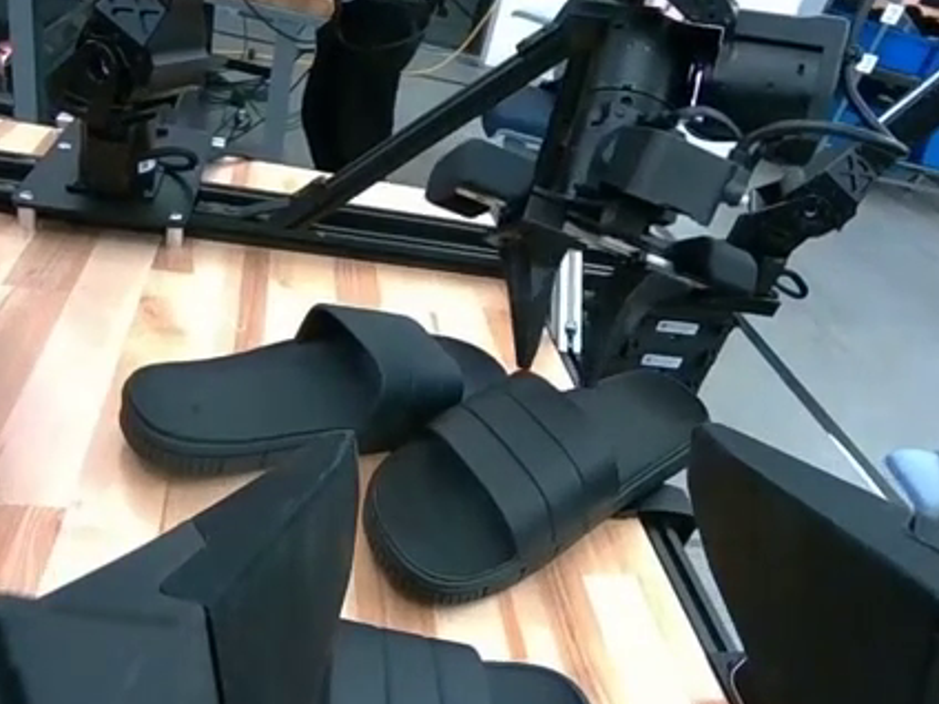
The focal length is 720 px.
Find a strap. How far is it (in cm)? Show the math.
Location: (528, 441)
Edge pixels: (491, 389), (589, 528)
Span in the image = sqrt((589 - 491)^2 + (528 - 389)^2) = 170 px
Real span ≈ 9.6 cm
Depth = focal length * real span / span in the image = 720 * 9.6 / 170 = 40.7 cm
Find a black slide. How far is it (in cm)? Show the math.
Location: (364, 375)
Edge pixels: (123, 410), (491, 358)
Span in the image = sqrt((491 - 123)^2 + (410 - 358)^2) = 372 px
Real span ≈ 23.3 cm
Depth = focal length * real span / span in the image = 720 * 23.3 / 372 = 45.1 cm
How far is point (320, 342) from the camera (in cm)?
46.0
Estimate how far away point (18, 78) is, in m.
1.76
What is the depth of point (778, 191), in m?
0.69
